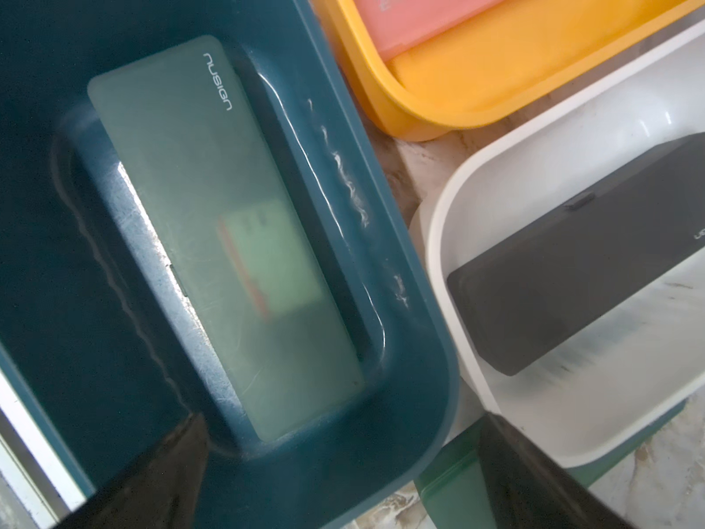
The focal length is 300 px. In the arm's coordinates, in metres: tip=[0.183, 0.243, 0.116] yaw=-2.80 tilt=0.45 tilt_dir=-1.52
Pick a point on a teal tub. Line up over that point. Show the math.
Teal tub: pixel (384, 458)
Where the gripper would land: (327, 353)
Error right in the image ≈ 0.029 m
Error up in the image ≈ -0.046 m
Image right, in the arm's axes = (cos(yaw), sin(yaw)) = (cos(-2.80), sin(-2.80)) = (-0.942, -0.335)
Image up, in the arm's axes = (-sin(yaw), cos(yaw)) = (0.335, -0.942)
Move = error right × image right + error up × image up = 0.029 × (-0.942, -0.335) + (-0.046) × (0.335, -0.942) = (-0.043, 0.034) m
Target = tip + move = (0.183, 0.243) + (-0.043, 0.034) = (0.140, 0.277) m
Length of the move = √((-0.043)² + 0.034²) = 0.055 m
Lined up before moving (within 0.02 m)? 0.055 ≥ 0.02, so no
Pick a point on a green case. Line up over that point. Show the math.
Green case: pixel (224, 228)
Where the gripper would land: (327, 353)
Error right in the image ≈ -0.055 m
Error up in the image ≈ 0.065 m
Image right, in the arm's axes = (cos(yaw), sin(yaw)) = (cos(-2.80), sin(-2.80)) = (-0.942, -0.335)
Image up, in the arm's axes = (-sin(yaw), cos(yaw)) = (0.335, -0.942)
Move = error right × image right + error up × image up = -0.055 × (-0.942, -0.335) + 0.065 × (0.335, -0.942) = (0.074, -0.043) m
Target = tip + move = (0.183, 0.243) + (0.074, -0.043) = (0.257, 0.200) m
Length of the move = √(0.074² + (-0.043)²) = 0.086 m
Lined up before moving (within 0.02 m)? 0.086 ≥ 0.02, so no
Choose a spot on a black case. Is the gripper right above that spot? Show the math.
Black case: pixel (591, 251)
Where the gripper would land: (327, 353)
Error right in the image ≈ 0.169 m
Error up in the image ≈ 0.055 m
Image right, in the arm's axes = (cos(yaw), sin(yaw)) = (cos(-2.80), sin(-2.80)) = (-0.942, -0.335)
Image up, in the arm's axes = (-sin(yaw), cos(yaw)) = (0.335, -0.942)
Move = error right × image right + error up × image up = 0.169 × (-0.942, -0.335) + 0.055 × (0.335, -0.942) = (-0.141, -0.108) m
Target = tip + move = (0.183, 0.243) + (-0.141, -0.108) = (0.042, 0.135) m
Length of the move = √((-0.141)² + (-0.108)²) = 0.178 m
Lined up (within 0.02 m)? 0.178 ≥ 0.02, so no
